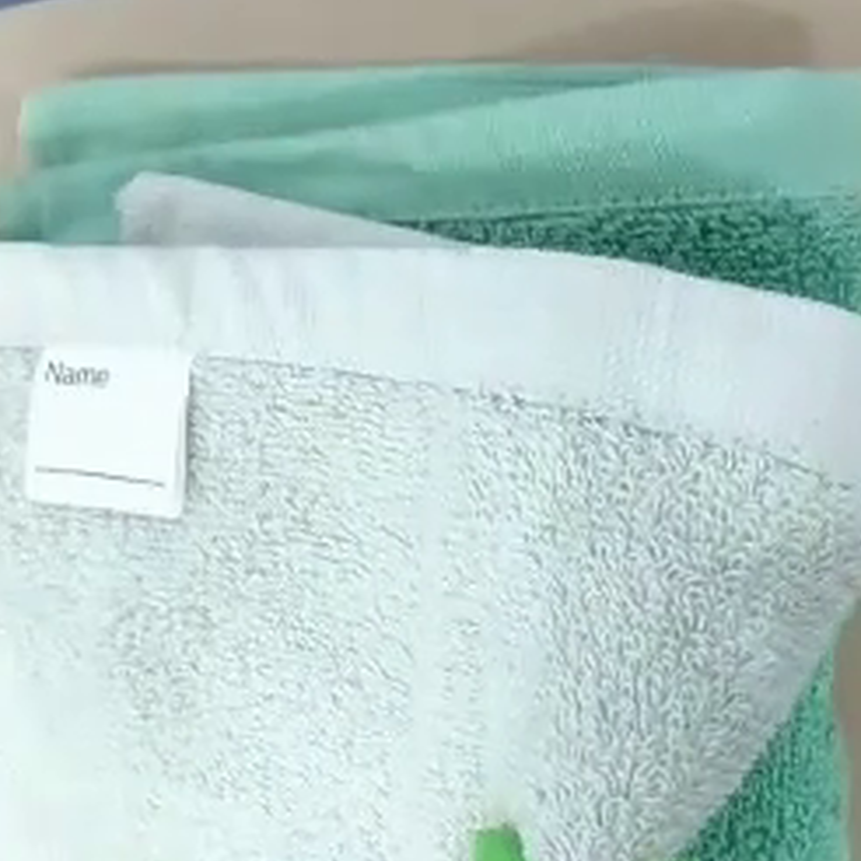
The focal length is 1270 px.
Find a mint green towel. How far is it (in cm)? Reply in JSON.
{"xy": [691, 169], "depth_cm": 18.4}
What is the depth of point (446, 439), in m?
0.158
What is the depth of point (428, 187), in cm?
20.1
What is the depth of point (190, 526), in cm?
17.8
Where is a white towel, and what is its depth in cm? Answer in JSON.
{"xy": [530, 537], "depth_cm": 15.3}
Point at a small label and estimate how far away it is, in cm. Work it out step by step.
Pixel: (110, 407)
Opposite edges: (103, 510), (110, 346)
Span in pixels = √((110 − 103)² + (510 − 346)²) = 164 px
True span ≈ 2.5 cm
Distance from the camera = focal length × true span ÷ span in pixels = 1270 × 2.5 ÷ 164 = 19.4 cm
